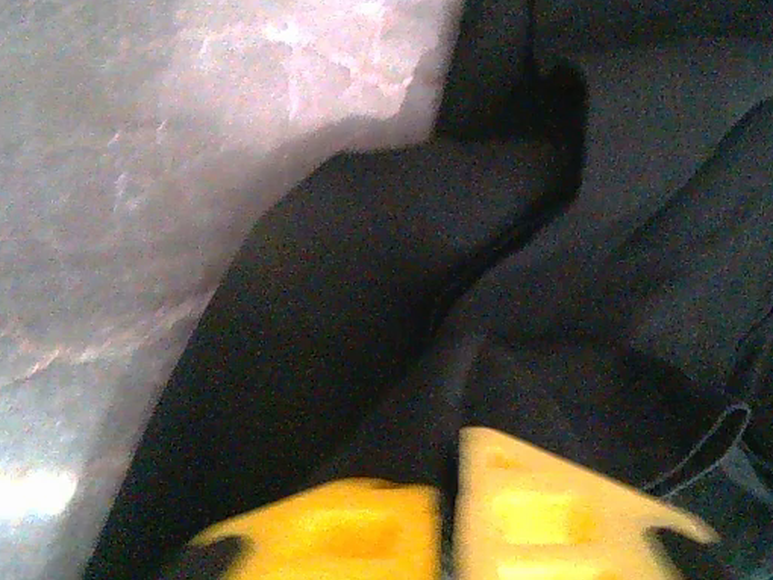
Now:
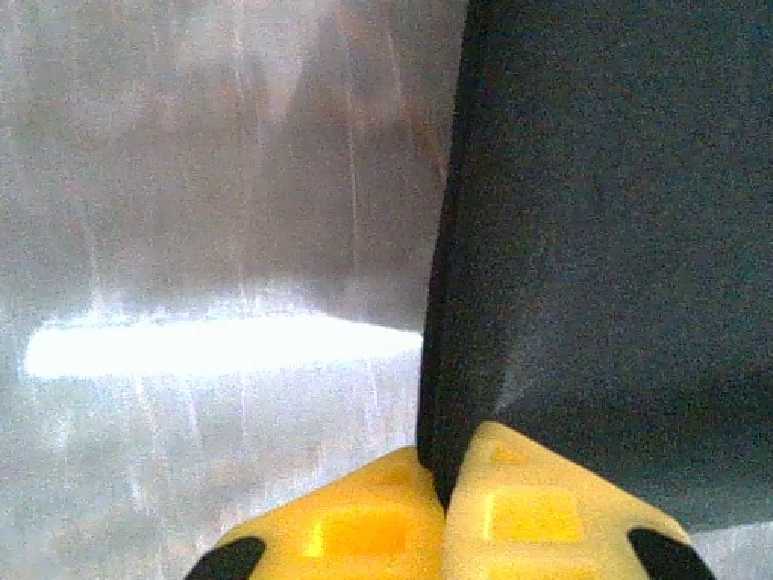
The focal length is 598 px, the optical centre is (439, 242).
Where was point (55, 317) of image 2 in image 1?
out of view
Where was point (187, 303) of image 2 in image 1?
out of view
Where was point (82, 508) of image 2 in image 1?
out of view
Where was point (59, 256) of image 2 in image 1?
out of view
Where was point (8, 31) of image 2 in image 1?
out of view
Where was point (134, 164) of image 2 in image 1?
out of view
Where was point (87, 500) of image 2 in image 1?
out of view
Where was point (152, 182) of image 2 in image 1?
out of view
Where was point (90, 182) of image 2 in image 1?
out of view
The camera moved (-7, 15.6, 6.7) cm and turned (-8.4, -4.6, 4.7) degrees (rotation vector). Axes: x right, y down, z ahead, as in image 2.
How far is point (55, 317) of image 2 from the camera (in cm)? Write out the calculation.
Same point in image 1: out of view, so can't triangulate
Depth: about 9.8 cm
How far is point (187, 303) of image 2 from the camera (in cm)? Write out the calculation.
Same point in image 1: out of view, so can't triangulate
Depth: about 10.7 cm
